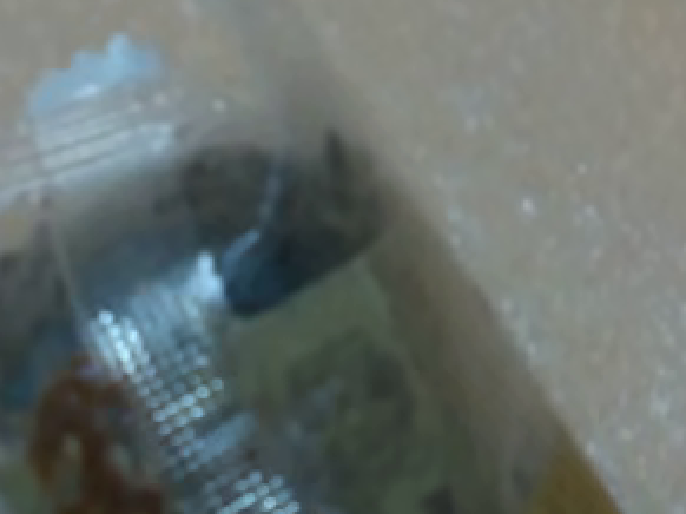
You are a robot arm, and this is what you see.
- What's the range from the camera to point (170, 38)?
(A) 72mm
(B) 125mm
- B
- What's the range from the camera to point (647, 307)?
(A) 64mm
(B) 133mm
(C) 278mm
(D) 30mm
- B
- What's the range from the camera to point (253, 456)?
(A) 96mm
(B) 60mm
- A
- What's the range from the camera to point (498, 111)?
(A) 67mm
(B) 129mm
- B
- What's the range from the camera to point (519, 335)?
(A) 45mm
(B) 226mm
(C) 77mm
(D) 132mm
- D
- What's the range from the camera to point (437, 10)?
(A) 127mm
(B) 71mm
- A
